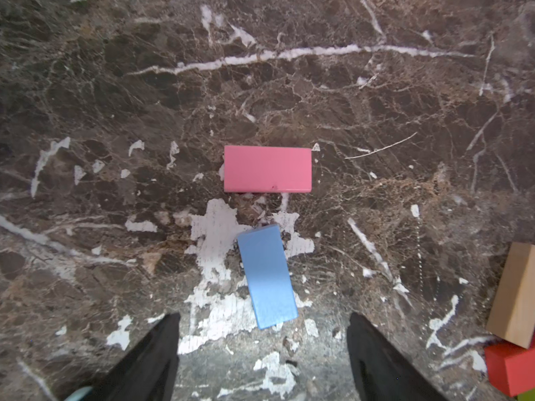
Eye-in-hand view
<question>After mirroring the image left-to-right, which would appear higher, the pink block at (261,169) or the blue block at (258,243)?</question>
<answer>The pink block.</answer>
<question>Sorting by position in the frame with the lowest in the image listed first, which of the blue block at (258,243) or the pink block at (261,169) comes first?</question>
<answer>The blue block.</answer>
